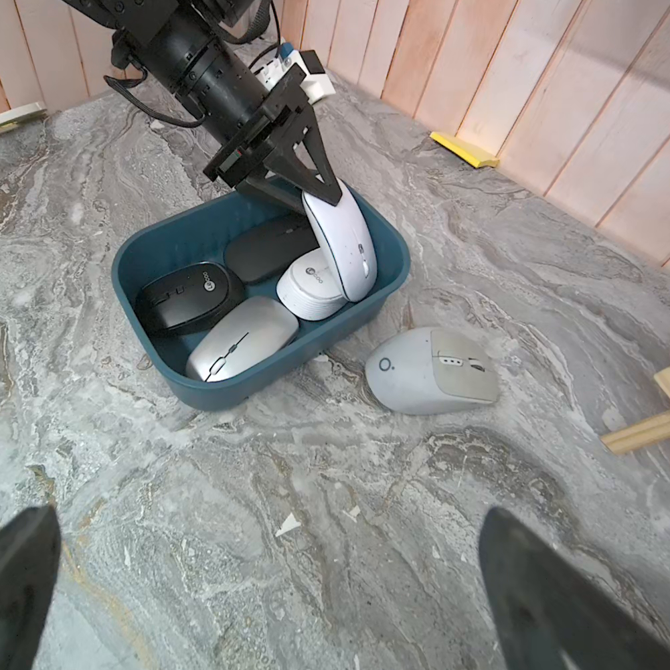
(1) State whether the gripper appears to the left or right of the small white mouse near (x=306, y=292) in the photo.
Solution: left
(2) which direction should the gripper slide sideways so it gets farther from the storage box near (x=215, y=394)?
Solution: right
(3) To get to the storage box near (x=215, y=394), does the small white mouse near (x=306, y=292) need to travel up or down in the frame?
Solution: down
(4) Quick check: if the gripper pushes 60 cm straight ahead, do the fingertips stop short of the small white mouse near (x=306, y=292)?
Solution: no
